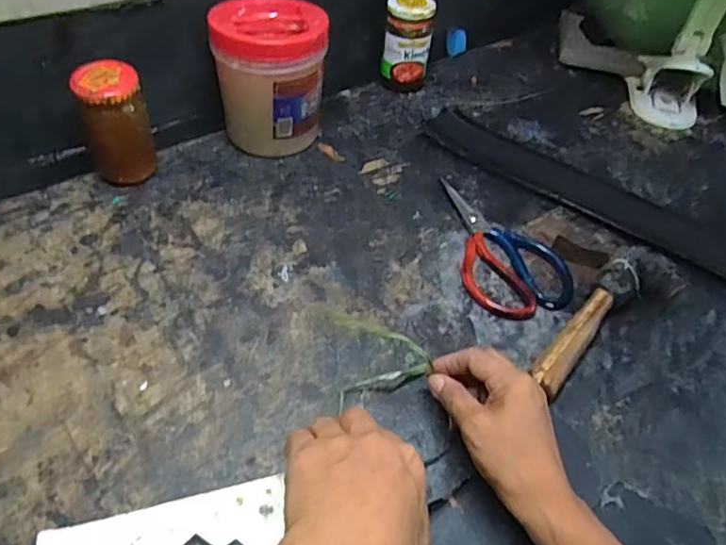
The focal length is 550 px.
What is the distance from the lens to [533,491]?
34.2 centimetres

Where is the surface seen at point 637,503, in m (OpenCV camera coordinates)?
(0.198, 0.166, 0.403)

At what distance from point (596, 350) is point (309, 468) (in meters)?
0.309

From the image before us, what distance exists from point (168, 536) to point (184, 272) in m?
0.238

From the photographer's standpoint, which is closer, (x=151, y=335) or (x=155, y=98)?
(x=151, y=335)

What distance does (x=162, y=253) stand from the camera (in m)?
0.520

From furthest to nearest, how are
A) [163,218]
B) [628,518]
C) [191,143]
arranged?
1. [191,143]
2. [163,218]
3. [628,518]

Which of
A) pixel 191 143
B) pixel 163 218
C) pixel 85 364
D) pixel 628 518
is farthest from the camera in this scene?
pixel 191 143

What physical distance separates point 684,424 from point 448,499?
0.686ft

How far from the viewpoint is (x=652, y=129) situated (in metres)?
0.735

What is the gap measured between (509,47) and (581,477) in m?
0.669

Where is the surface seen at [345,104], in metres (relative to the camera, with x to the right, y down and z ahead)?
(-0.023, -0.221, 0.714)

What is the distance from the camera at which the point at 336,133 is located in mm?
672

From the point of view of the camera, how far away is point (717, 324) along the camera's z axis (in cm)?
51.9

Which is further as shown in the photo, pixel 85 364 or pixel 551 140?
pixel 551 140

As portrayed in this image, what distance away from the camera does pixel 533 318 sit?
1.669 feet

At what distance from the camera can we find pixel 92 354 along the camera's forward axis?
1.456 feet

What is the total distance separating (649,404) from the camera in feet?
1.508

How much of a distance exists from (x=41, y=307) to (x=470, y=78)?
611 millimetres

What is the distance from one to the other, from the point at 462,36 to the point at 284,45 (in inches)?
14.45

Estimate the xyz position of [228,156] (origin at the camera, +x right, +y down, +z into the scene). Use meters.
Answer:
(-0.155, -0.134, 0.625)

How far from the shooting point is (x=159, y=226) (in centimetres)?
54.2

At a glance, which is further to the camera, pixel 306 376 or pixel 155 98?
pixel 155 98
